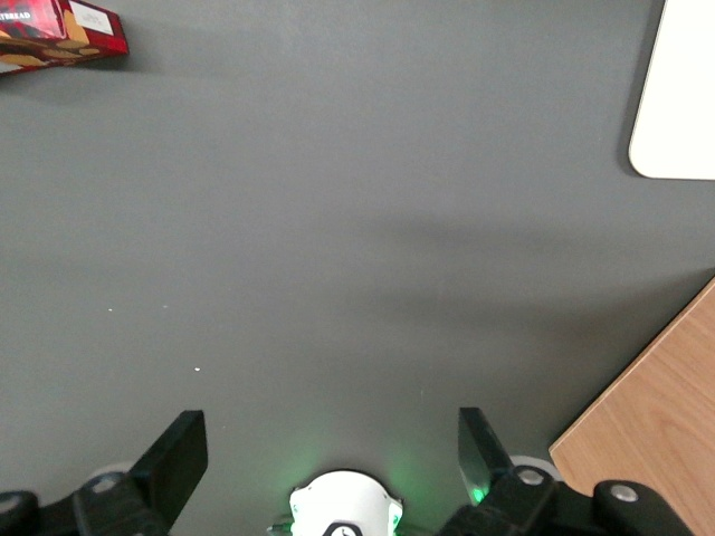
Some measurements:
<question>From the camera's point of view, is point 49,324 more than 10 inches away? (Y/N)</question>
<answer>Y</answer>
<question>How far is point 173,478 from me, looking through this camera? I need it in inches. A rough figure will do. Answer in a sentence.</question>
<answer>The camera is separated from point 173,478 by 5 inches.</answer>
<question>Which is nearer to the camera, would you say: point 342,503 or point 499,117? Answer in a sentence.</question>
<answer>Weighing point 342,503 against point 499,117 for camera distance, the nearer is point 499,117.</answer>
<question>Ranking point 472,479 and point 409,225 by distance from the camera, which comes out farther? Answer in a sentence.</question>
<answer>Measured from the camera, the farther of point 472,479 and point 409,225 is point 409,225.</answer>
